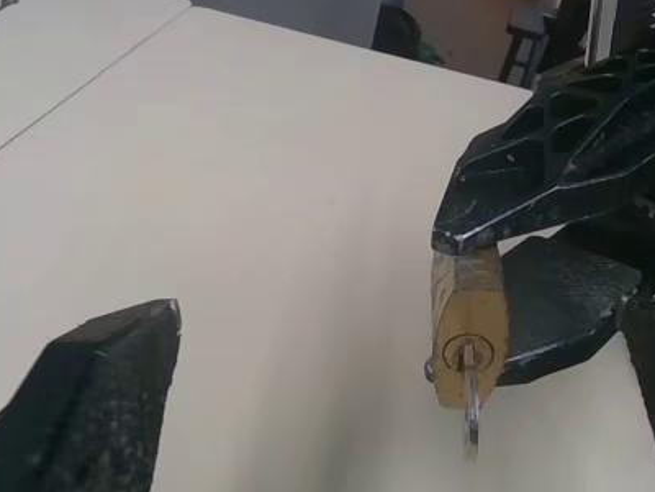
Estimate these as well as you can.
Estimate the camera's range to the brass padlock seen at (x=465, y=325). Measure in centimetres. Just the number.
9.9
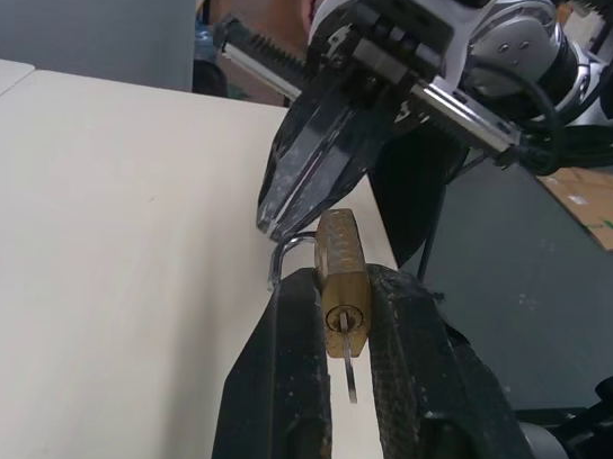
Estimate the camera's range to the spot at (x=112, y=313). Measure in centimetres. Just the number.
25.1
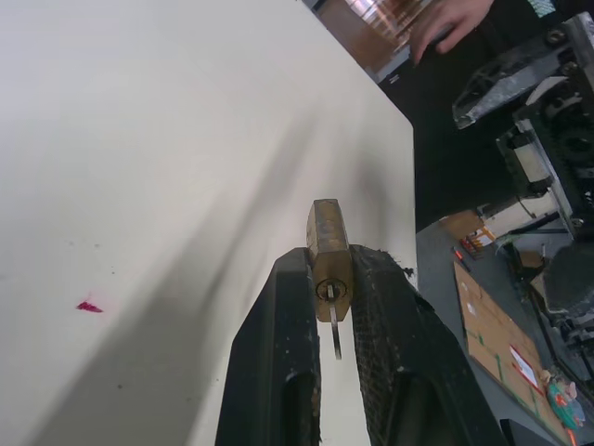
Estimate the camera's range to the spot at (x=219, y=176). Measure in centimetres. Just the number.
18.4
